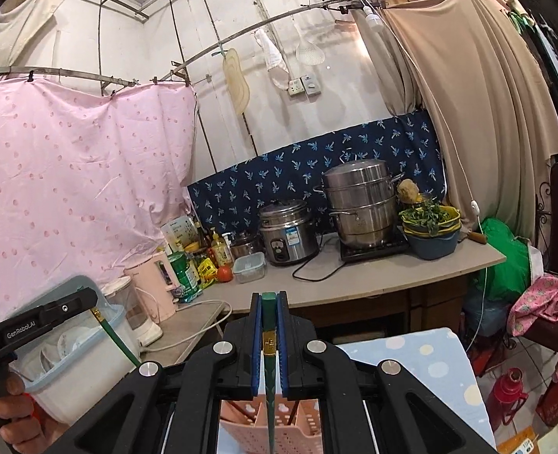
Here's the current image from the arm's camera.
Compute the depth of point column 151, row 326 in camera coordinates. Give it in cm.
71 centimeters
Along the viewing direction, how far away is point column 305, row 101 in cm?
122 centimeters
Identify whichever of point column 162, row 317 and point column 324, row 66 lies farther from the camera.
point column 324, row 66
